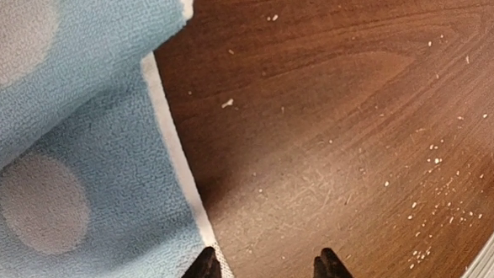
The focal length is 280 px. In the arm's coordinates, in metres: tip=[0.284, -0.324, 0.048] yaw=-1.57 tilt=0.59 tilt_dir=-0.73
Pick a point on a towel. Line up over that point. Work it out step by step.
Towel: at (99, 223)
Where the gripper would land: (233, 224)
Offset right in the picture ≈ -0.063 m
Offset up in the picture ≈ 0.006 m
Picture right, in the arm's axes = (cos(yaw), sin(yaw)) = (cos(-1.57), sin(-1.57)) = (0.001, -1.000)
Picture up, in the arm's axes = (-sin(yaw), cos(yaw)) = (1.000, 0.001)
Move = offset right * picture right + offset up * picture up = -0.063 * (0.001, -1.000) + 0.006 * (1.000, 0.001) = (0.006, 0.063) m
New position = tip + move = (0.284, -0.324) + (0.006, 0.063) = (0.290, -0.261) m
Distance to move = sqrt(0.006^2 + 0.063^2) = 0.063 m
Lined up already (within 0.02 m)? 0.063 >= 0.02, so no
